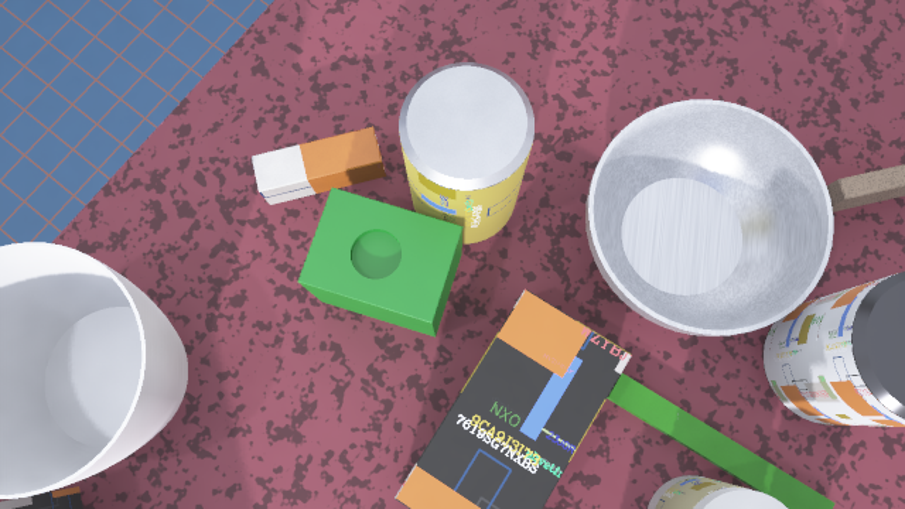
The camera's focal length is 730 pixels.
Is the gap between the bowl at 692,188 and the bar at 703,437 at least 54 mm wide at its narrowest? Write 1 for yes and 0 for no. 0
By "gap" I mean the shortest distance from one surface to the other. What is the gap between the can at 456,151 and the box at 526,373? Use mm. around 43 mm
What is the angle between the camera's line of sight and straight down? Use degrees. around 12°
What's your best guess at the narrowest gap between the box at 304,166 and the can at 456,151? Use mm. around 19 mm
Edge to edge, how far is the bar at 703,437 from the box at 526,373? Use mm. around 7 mm
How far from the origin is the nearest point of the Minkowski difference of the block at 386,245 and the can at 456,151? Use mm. around 4 mm
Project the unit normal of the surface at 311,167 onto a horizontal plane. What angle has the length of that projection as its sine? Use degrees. around 0°
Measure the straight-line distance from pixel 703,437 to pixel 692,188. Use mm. around 155 mm
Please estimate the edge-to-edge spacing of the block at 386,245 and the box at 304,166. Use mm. around 23 mm
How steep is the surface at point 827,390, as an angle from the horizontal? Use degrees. around 90°
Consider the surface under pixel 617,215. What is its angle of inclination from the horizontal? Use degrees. around 38°
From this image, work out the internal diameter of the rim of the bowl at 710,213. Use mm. around 131 mm
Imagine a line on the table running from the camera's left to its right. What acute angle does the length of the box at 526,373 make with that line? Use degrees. around 57°
